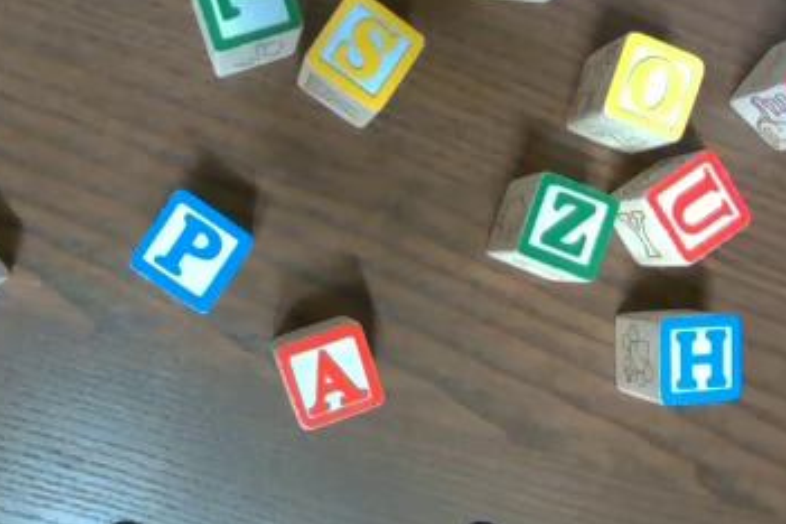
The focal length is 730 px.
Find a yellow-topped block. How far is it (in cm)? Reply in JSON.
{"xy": [368, 48], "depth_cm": 23.6}
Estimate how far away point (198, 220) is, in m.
0.233
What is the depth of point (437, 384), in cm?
27.5
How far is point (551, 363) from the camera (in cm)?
27.9
